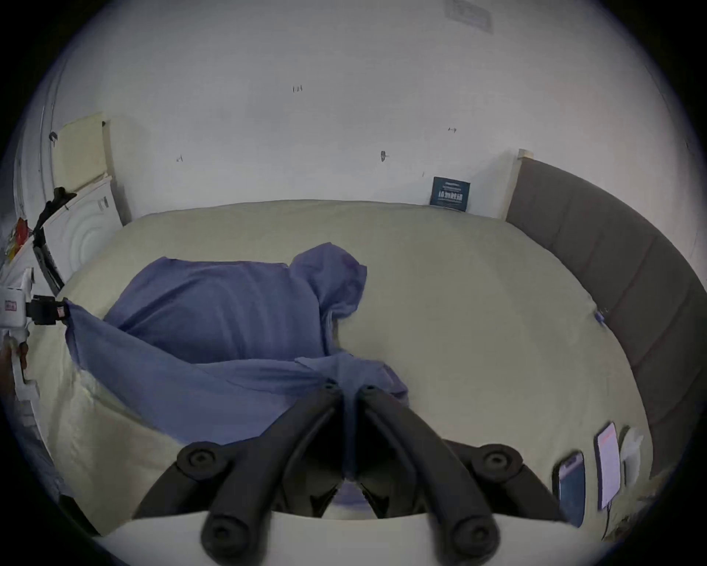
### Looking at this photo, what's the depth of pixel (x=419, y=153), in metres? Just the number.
0.706

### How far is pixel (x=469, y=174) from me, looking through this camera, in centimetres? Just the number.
73.3

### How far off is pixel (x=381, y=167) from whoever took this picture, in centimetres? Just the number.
75.3

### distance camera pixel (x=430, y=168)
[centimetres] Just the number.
74.0

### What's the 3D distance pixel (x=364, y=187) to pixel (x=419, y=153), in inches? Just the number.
10.6

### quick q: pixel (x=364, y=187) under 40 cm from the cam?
no

